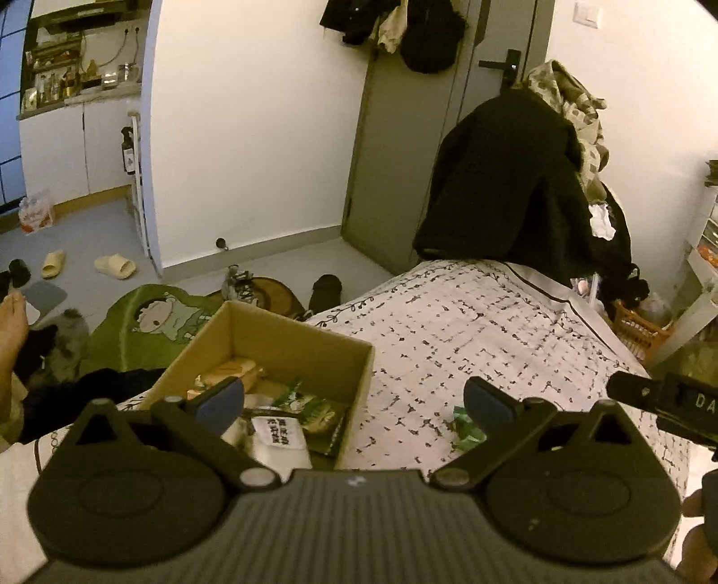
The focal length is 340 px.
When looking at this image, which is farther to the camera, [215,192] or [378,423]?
[215,192]

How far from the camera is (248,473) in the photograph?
0.059m

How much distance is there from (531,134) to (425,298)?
34.5 cm

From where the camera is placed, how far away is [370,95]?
1.279m

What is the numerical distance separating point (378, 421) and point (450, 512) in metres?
0.300

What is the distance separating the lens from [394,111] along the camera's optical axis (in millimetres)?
1219

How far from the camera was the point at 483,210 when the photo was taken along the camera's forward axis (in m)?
0.559

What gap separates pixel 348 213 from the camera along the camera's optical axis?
5.282 feet

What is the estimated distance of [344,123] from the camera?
52.06 inches

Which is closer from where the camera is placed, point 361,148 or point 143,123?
point 143,123

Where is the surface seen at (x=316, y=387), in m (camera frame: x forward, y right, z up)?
(0.335, -0.041, -0.091)

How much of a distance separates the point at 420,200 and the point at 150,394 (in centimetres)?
122.7

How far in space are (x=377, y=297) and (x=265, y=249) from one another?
1.035m

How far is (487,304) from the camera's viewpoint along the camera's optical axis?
50.0 cm

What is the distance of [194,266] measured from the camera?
1.209 metres

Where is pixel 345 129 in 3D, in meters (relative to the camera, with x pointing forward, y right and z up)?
(1.346, -0.048, 0.755)

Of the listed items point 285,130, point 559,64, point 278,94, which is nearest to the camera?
point 559,64

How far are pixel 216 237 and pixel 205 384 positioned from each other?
43.45 inches

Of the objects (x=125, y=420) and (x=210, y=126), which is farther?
(x=210, y=126)

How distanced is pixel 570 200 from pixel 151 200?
1249mm

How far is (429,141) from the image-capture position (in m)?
1.149

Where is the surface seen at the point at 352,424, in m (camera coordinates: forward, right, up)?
(0.231, -0.002, -0.090)

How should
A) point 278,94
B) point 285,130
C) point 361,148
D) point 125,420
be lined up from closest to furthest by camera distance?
point 125,420, point 278,94, point 285,130, point 361,148
